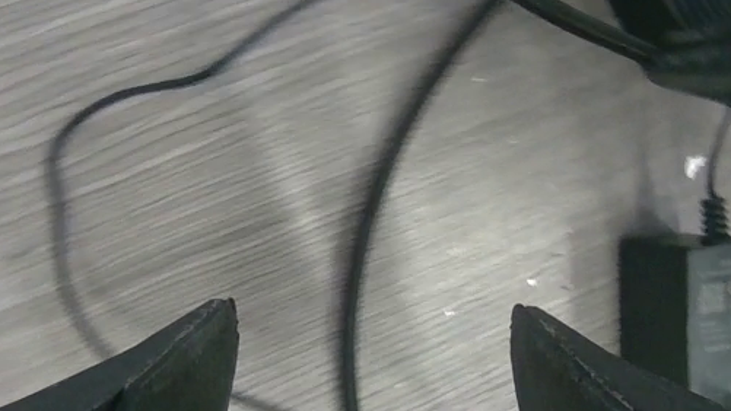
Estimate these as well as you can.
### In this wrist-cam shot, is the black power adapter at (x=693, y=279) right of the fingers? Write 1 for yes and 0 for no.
1

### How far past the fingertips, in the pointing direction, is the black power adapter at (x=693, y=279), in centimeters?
The black power adapter at (x=693, y=279) is 4.3 centimeters ahead.

